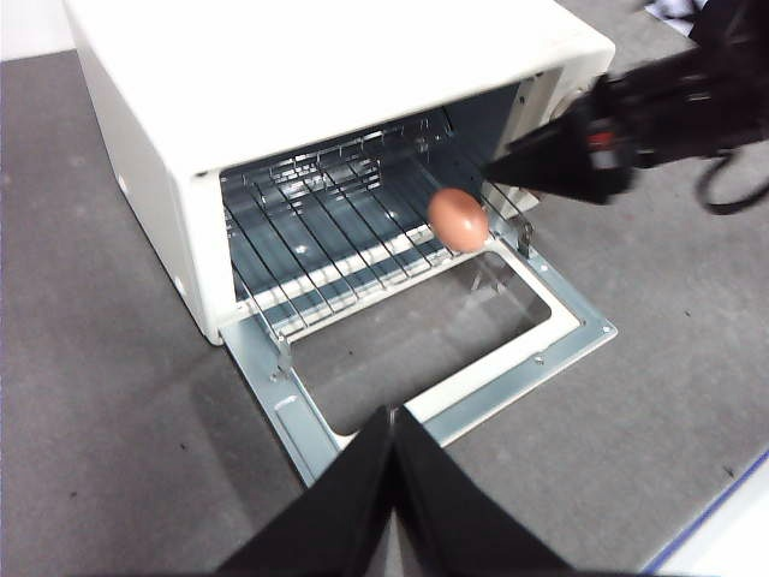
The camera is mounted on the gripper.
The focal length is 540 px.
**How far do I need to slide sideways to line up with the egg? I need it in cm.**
right 5.3cm

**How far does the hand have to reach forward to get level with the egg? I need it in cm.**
approximately 34.3cm

